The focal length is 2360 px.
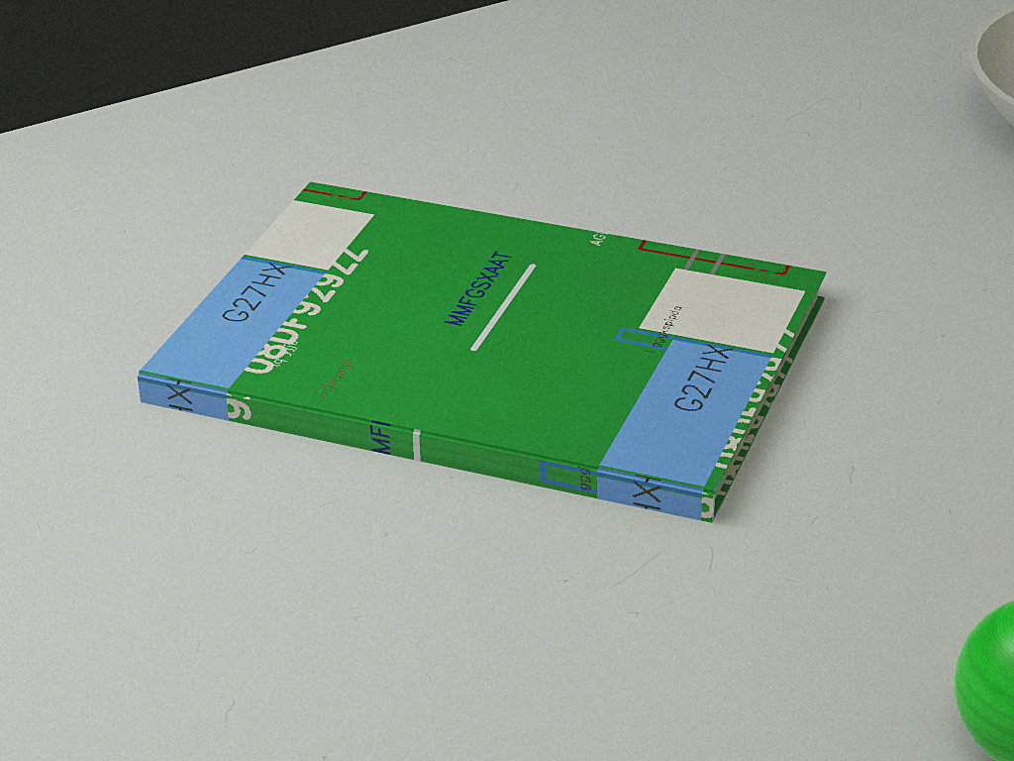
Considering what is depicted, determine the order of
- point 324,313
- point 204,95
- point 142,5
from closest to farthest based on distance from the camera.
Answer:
point 324,313, point 204,95, point 142,5

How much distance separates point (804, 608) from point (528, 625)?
2.85 inches

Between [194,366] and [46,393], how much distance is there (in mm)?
47

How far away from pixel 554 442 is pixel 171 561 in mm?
111

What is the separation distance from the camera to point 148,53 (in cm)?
235.0

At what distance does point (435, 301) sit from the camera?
72.6 centimetres

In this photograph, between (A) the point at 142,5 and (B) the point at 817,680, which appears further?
(A) the point at 142,5

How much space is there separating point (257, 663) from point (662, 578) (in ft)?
0.36

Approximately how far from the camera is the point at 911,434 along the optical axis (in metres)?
0.68

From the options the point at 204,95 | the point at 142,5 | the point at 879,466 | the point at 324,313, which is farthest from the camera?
the point at 142,5

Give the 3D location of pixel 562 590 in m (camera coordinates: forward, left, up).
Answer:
(0.625, -0.015, -0.056)

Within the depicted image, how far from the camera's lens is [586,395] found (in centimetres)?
68.2

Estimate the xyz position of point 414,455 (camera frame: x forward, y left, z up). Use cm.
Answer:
(67.4, 2.6, -2.1)

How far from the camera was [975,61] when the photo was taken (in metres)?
0.81

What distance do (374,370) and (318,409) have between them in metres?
0.03

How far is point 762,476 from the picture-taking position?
66.5 cm

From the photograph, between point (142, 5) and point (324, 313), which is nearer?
point (324, 313)

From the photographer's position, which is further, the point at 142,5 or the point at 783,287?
the point at 142,5

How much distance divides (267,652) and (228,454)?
0.293 feet

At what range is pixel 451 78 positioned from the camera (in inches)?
34.37

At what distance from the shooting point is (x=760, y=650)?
604mm

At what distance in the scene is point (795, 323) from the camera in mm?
711

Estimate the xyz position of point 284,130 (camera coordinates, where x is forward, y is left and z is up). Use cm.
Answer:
(84.2, 7.9, 8.9)
